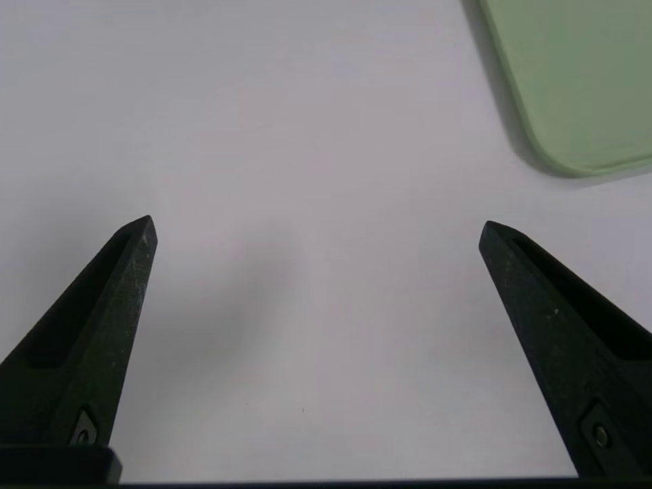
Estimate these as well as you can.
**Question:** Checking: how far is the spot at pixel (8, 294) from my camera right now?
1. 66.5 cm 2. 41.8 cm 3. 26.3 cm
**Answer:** 3. 26.3 cm

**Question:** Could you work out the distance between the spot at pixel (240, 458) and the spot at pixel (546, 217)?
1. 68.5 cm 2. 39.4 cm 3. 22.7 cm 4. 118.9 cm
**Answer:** 3. 22.7 cm

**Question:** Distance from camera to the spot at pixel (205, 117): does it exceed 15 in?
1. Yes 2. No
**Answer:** 2. No

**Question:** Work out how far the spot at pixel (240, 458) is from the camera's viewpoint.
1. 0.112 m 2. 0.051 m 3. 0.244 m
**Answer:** 3. 0.244 m

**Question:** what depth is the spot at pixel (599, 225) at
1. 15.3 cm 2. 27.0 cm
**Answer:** 2. 27.0 cm

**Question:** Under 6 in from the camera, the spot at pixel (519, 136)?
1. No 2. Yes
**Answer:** 1. No

